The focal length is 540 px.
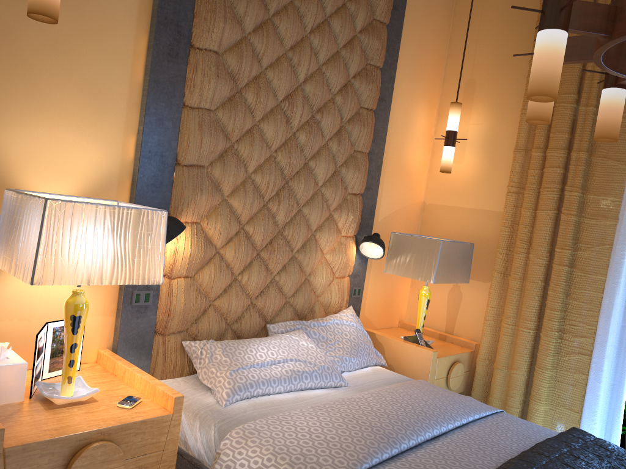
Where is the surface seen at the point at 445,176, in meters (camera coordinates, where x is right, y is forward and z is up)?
(1.07, 4.38, 0.56)

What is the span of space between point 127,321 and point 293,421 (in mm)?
960

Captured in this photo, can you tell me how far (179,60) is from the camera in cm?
266

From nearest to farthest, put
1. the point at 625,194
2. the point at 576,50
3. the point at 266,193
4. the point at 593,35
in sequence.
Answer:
the point at 593,35 → the point at 576,50 → the point at 266,193 → the point at 625,194

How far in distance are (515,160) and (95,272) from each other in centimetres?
294

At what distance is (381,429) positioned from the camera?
7.79ft

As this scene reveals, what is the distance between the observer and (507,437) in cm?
261

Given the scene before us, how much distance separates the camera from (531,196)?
12.1ft

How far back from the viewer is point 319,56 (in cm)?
330

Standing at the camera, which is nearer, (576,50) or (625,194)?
(576,50)

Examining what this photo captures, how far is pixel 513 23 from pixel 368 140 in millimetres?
1496

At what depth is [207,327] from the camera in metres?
2.97

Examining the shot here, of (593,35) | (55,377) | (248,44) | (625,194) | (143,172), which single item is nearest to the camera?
(593,35)

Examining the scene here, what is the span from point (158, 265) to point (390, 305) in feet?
8.56

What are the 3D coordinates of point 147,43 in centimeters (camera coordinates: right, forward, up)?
(-79, 258, 96)

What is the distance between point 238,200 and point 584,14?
1896 mm

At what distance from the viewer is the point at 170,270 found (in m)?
2.78

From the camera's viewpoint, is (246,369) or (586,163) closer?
(246,369)

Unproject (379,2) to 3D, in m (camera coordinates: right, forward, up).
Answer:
(0.44, 3.58, 1.61)

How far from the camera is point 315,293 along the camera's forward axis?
362 centimetres

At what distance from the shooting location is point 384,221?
4.16 metres

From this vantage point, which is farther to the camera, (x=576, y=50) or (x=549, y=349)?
(x=549, y=349)

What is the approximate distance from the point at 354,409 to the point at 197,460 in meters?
0.74
